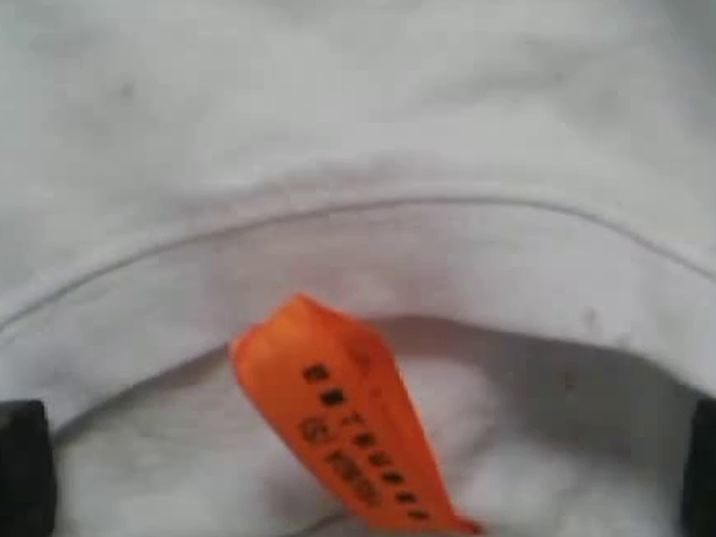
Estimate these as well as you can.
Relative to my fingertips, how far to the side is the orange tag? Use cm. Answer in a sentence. I'd say 0.3 centimetres to the left.
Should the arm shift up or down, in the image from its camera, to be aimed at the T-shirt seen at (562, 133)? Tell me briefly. Up, toward the T-shirt.
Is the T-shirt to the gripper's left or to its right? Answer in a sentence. I'm going with right.
